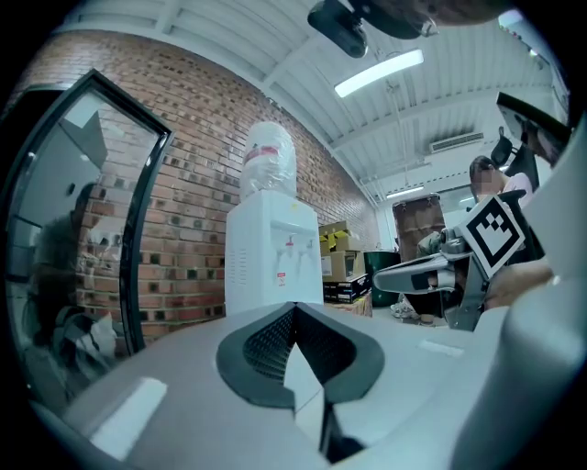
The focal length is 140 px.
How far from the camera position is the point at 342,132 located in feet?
7.691

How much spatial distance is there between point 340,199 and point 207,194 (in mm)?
1923

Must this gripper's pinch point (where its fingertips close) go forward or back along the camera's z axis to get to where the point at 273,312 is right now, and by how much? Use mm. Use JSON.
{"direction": "back", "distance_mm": 19}

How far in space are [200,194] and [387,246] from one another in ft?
17.940

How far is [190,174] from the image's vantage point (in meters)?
0.585

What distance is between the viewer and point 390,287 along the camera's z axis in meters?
0.154

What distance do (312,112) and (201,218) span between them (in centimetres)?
251.9

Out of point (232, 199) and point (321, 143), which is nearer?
point (232, 199)

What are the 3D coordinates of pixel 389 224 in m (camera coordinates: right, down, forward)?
(3.513, -0.374, 4.451)

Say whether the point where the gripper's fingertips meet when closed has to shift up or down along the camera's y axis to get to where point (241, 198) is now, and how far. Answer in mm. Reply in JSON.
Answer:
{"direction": "up", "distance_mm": 197}

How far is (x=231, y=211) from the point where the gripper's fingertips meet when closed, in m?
0.522

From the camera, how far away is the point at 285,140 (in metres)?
0.589

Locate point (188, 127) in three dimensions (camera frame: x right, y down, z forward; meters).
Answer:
(-0.618, -0.637, 0.575)

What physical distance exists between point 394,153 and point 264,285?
4384 mm

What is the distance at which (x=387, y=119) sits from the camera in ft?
6.057

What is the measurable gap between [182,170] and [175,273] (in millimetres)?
502

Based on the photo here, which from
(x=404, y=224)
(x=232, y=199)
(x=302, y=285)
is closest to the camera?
(x=302, y=285)

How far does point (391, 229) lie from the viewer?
4.405 meters

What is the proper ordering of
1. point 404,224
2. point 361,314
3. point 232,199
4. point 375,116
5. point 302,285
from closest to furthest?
point 302,285 < point 232,199 < point 361,314 < point 404,224 < point 375,116

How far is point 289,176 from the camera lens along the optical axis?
1.819 ft

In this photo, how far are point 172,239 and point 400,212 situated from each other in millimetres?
1590

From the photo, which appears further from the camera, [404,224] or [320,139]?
[320,139]

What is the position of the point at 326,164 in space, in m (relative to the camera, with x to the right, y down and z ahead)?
(0.526, -1.088, 1.983)

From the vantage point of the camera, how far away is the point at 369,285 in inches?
46.96

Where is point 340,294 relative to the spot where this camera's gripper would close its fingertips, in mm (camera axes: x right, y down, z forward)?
(342, 384, 830)

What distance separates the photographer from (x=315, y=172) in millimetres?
1607
